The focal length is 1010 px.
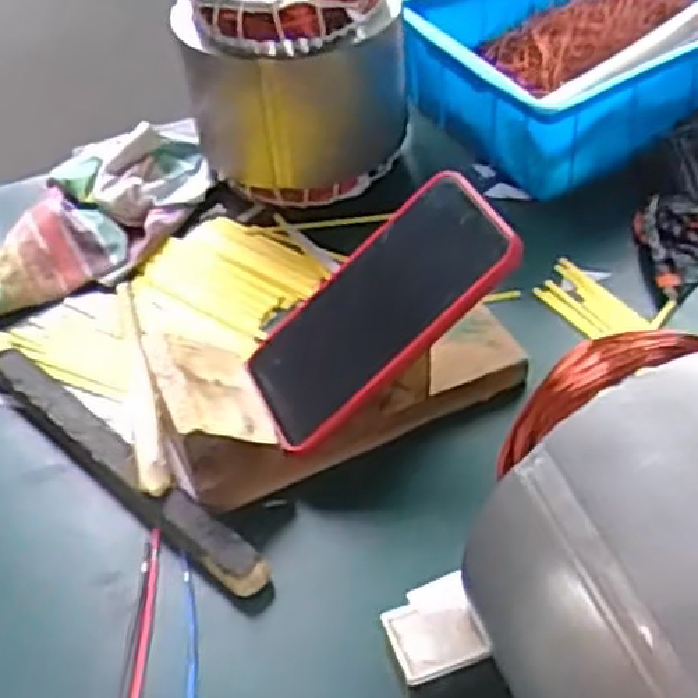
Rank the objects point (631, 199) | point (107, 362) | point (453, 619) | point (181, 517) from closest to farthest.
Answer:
1. point (453, 619)
2. point (181, 517)
3. point (107, 362)
4. point (631, 199)

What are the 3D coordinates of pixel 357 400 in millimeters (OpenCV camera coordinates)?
(4, 27, 534)

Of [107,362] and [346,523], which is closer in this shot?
[346,523]

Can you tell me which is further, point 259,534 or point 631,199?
point 631,199

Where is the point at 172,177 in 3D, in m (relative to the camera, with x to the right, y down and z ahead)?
(-0.131, -0.128, 0.756)

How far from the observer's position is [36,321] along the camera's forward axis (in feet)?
2.17

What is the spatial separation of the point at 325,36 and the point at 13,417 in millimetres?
305

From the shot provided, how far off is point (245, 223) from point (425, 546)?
0.31 m

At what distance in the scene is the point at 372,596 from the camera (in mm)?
508

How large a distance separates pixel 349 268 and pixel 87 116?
60.4 cm

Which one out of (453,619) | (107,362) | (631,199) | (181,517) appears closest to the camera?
(453,619)

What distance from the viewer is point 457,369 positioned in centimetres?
58.7

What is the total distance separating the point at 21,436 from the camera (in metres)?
0.60

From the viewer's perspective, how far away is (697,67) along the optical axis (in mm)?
721

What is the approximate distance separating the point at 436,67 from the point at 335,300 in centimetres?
25.6

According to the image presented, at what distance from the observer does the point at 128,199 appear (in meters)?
0.71

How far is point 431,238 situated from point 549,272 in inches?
5.49

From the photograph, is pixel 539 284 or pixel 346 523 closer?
pixel 346 523

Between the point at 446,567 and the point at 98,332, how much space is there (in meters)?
0.28

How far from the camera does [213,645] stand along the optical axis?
0.51 meters

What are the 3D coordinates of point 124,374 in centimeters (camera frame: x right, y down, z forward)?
(-13.6, 1.5, 62.5)

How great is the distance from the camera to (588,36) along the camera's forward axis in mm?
782

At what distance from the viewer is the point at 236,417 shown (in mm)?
537
